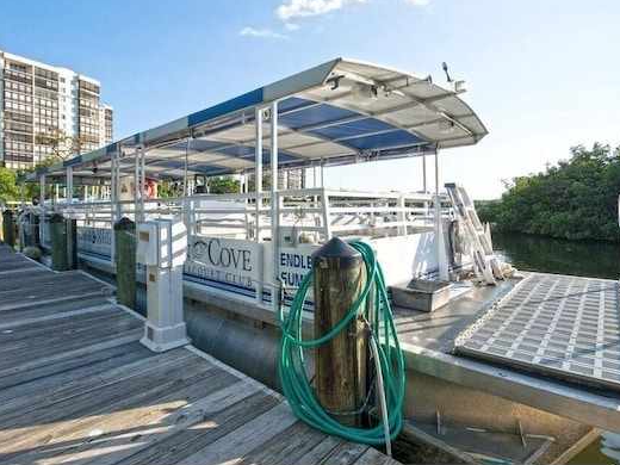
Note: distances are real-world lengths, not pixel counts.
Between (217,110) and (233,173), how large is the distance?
6.09m

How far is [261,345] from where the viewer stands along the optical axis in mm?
4252

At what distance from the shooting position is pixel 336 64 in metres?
3.43

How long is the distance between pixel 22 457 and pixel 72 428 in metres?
0.33

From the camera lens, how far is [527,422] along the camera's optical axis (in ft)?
10.6

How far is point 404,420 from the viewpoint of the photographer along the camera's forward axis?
304cm

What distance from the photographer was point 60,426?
256cm

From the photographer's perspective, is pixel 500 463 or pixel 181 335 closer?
pixel 500 463

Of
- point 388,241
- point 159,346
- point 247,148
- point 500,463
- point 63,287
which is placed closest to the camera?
point 500,463

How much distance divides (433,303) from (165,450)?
288 cm

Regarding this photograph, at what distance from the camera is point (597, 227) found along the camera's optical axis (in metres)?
24.7

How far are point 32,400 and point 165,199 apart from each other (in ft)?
11.3

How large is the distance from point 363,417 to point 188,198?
368 cm

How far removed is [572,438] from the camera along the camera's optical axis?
3412 mm

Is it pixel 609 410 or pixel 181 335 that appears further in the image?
pixel 181 335

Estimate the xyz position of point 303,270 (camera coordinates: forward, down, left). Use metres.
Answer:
(3.91, 0.38, 0.07)

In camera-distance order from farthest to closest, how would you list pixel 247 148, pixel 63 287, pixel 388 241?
pixel 247 148 > pixel 63 287 > pixel 388 241

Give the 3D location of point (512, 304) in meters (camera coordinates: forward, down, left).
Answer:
(4.42, 0.78, -2.19)

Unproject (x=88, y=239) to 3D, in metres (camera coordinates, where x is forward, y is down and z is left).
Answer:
(8.62, 0.15, 5.11)

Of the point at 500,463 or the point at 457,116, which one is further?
the point at 457,116

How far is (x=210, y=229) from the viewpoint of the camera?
7537 millimetres

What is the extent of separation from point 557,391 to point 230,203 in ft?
26.8

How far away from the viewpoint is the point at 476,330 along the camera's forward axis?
11.4 feet
